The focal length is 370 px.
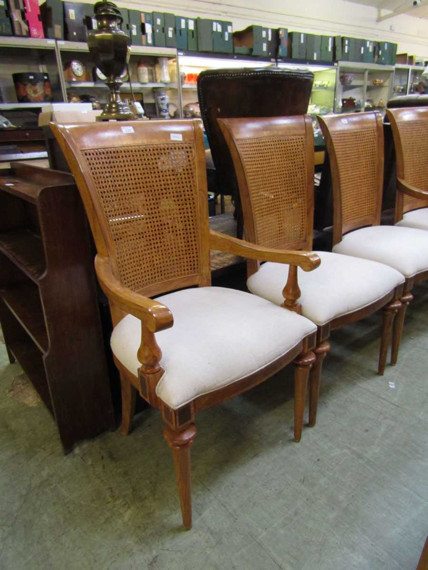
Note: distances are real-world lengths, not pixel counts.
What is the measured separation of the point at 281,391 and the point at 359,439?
0.36m

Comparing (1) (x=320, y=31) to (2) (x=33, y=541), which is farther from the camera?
(1) (x=320, y=31)

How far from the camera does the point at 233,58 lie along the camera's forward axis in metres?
4.42

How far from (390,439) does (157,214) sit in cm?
110

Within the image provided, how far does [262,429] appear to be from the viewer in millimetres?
1346

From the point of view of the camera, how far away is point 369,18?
258 inches

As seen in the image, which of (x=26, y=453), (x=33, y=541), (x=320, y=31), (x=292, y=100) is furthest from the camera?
(x=320, y=31)

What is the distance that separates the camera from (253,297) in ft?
3.95

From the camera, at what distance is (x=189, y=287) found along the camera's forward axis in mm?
1532

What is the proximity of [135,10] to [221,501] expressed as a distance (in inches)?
168

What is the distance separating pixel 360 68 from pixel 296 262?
20.2 feet

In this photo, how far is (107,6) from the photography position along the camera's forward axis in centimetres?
120

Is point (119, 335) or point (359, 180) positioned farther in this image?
point (359, 180)

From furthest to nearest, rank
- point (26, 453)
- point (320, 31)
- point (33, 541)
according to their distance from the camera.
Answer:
1. point (320, 31)
2. point (26, 453)
3. point (33, 541)

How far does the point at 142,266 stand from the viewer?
117cm

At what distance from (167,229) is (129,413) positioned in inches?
25.3

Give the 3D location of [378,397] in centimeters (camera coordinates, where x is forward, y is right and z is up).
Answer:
(149, 66, -45)

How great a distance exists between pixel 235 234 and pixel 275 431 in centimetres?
99

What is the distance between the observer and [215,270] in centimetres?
162

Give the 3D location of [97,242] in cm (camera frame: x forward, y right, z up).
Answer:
(105, -33, 12)

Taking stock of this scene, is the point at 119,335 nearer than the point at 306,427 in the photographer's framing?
Yes

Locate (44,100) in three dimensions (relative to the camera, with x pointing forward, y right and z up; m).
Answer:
(3.46, -1.58, 1.73)

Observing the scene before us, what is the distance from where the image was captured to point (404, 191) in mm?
1943
